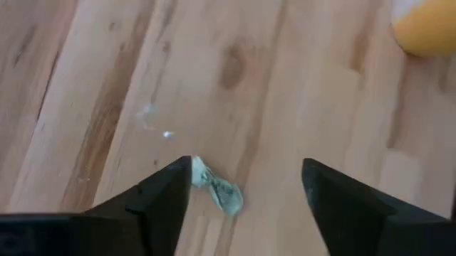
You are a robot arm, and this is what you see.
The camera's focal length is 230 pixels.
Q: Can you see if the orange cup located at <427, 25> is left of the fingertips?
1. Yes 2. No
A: 2.
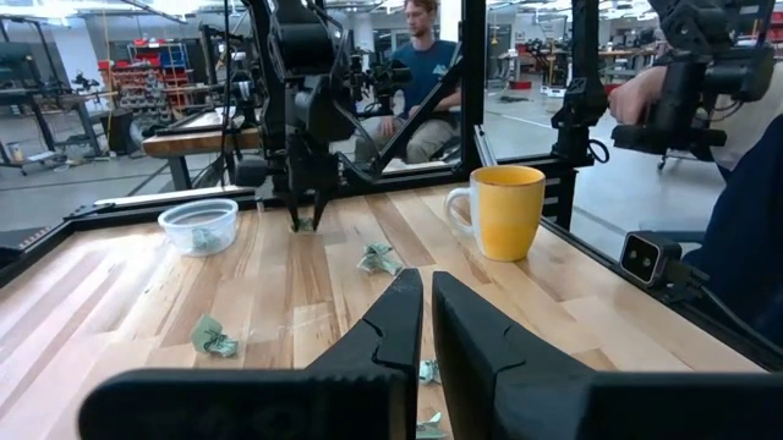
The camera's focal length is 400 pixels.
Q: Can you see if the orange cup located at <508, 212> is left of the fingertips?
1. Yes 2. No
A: 2.
